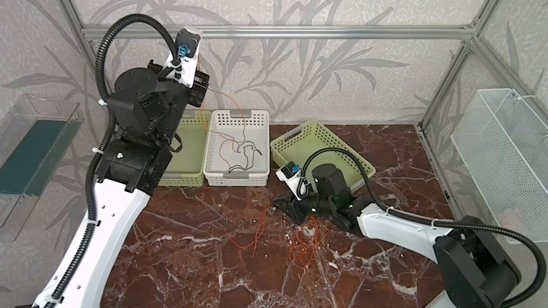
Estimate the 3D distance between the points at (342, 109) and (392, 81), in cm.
20.3
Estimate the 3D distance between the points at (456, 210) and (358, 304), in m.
0.49
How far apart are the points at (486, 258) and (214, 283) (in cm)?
63.0
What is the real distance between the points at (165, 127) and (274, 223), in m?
0.58
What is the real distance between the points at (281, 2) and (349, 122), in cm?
54.9
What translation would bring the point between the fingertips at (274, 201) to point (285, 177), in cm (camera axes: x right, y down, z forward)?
2.3, -7.4, -8.4
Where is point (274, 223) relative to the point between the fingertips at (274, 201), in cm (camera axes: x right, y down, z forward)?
0.3, 8.2, 9.5
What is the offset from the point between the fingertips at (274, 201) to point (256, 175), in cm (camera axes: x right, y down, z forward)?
-5.1, -6.4, 12.2
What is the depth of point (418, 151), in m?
1.16
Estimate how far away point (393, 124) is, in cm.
125.9
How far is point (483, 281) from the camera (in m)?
0.46
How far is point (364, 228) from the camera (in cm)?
63.8
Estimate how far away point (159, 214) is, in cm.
99.1
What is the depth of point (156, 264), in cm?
89.3
